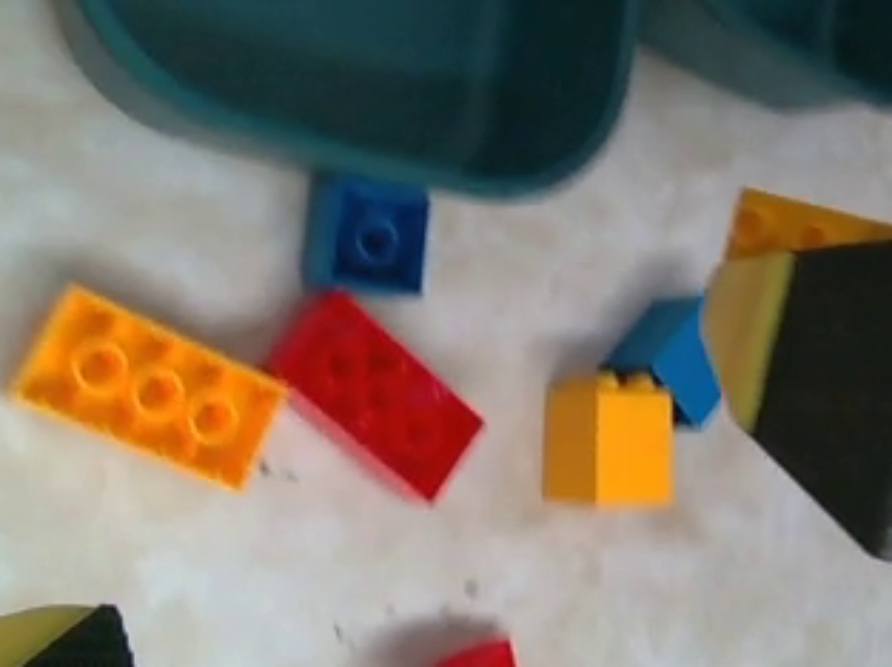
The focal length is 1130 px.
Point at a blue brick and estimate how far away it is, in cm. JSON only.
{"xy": [366, 223], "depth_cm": 33.6}
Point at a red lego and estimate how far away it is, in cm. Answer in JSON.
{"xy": [374, 394], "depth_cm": 33.3}
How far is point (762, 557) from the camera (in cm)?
44.8
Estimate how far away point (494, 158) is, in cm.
36.6
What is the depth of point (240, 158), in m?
0.336
